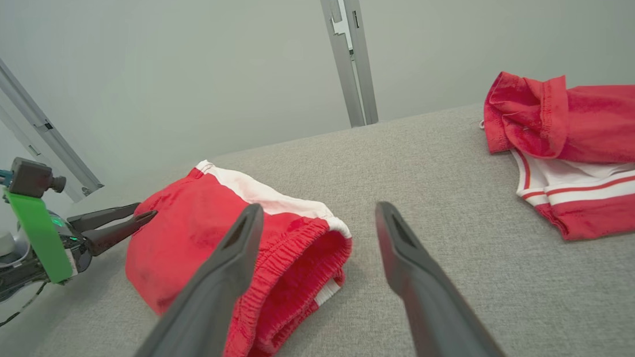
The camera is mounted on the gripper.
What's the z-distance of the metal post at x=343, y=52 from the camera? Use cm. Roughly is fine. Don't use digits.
Sixty-six centimetres

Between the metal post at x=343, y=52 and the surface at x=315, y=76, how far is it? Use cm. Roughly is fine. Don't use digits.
Nine centimetres

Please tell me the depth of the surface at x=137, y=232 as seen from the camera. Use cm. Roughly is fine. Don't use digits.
Thirty-one centimetres

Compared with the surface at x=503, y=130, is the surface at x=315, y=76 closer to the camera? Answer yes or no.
No

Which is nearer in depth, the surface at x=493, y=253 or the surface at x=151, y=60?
The surface at x=493, y=253

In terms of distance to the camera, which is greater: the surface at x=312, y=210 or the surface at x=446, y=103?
The surface at x=446, y=103

